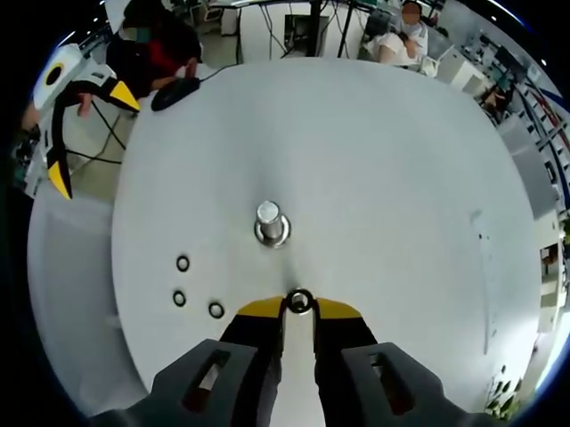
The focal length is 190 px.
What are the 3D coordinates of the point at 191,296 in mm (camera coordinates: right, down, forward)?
(-113, 88, 177)

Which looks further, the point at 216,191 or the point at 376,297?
the point at 216,191

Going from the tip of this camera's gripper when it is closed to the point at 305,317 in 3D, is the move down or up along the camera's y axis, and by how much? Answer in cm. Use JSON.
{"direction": "down", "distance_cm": 4.1}

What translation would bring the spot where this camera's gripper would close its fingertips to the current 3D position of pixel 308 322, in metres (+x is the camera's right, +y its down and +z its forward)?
(0.013, 0.047, 0.048)

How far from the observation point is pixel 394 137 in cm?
25.3

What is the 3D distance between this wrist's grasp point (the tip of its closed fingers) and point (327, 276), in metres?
0.072

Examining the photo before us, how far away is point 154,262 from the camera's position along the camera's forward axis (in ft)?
0.607

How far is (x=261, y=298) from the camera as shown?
180mm

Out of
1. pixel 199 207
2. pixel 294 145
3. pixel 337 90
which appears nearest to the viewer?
pixel 199 207

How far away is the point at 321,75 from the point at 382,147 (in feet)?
0.674

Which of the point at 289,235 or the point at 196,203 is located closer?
the point at 289,235

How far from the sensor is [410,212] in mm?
214

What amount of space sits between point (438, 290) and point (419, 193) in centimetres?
13.9

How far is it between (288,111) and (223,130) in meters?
0.103

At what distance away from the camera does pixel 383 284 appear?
0.612 ft

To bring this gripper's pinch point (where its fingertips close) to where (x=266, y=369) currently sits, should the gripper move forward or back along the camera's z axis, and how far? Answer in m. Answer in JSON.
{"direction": "back", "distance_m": 0.074}

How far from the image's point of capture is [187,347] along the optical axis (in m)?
0.156

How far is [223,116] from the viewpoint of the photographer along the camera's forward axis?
0.832ft

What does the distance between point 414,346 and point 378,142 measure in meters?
0.291

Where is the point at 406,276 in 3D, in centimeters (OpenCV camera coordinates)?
(13.7, 7.0, 18.9)

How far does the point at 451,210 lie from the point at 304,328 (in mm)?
275

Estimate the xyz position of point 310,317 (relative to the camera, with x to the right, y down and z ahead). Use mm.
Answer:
(19, 103, 175)

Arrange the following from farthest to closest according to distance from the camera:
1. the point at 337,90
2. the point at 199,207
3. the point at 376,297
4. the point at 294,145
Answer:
the point at 337,90
the point at 294,145
the point at 199,207
the point at 376,297

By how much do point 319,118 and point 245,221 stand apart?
0.187 m

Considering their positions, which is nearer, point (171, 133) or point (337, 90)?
point (171, 133)

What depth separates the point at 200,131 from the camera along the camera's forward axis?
245 millimetres

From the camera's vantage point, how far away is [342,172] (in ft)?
0.746
